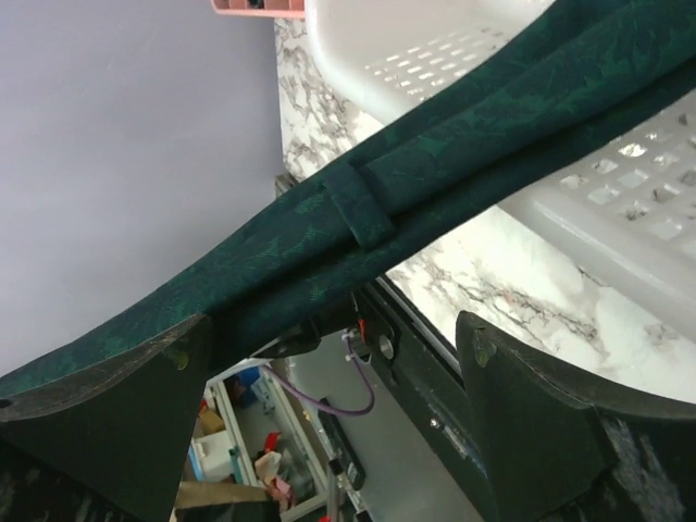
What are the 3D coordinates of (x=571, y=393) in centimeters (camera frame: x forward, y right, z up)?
(7.5, 3.9, -2.3)

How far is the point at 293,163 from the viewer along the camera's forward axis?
65.5 centimetres

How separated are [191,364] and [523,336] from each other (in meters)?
0.258

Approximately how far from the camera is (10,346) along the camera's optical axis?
653mm

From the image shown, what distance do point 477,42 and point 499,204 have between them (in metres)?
0.124

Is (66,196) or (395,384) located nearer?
(395,384)

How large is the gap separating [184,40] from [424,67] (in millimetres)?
467

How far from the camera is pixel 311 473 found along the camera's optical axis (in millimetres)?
2099

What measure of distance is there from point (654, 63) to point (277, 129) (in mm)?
622

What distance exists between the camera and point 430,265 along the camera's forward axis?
39.8 cm

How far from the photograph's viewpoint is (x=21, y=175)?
0.553 meters

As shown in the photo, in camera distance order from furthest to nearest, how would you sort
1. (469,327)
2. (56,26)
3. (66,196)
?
1. (66,196)
2. (56,26)
3. (469,327)

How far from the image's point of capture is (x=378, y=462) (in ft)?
2.189

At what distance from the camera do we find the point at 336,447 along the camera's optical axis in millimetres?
821

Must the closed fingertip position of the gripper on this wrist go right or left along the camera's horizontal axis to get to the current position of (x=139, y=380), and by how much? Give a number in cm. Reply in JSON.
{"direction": "left", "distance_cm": 4.1}

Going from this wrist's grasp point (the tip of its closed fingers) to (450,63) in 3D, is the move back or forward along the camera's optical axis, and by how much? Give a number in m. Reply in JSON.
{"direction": "forward", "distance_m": 0.069}

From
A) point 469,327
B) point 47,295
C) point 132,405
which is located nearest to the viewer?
point 132,405

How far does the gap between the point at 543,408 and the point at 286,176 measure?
0.671 m

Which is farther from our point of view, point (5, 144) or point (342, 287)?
point (5, 144)

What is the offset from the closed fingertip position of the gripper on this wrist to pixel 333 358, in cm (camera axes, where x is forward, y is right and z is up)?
(58.2, -2.4, -14.3)

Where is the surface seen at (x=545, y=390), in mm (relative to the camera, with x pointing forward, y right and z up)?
(79, 36, -24)

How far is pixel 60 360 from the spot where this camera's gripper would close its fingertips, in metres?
0.098

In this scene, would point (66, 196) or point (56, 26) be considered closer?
point (56, 26)

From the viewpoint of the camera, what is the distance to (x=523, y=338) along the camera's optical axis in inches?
12.37

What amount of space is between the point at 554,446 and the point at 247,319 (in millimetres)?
101

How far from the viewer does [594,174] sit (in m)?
0.138

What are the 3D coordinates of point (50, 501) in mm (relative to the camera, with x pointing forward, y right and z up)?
(69, -49, -39)
